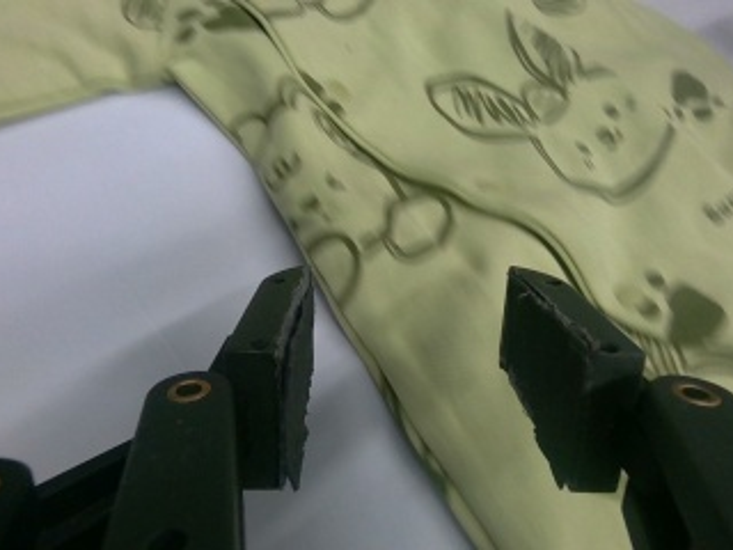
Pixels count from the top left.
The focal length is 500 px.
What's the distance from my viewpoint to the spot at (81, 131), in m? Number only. 0.147
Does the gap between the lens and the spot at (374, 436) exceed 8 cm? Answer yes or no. Yes
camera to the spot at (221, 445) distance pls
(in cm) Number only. 5.8
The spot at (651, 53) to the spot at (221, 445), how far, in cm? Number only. 25.6
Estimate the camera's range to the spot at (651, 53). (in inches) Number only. 9.0
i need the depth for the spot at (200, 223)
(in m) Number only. 0.142
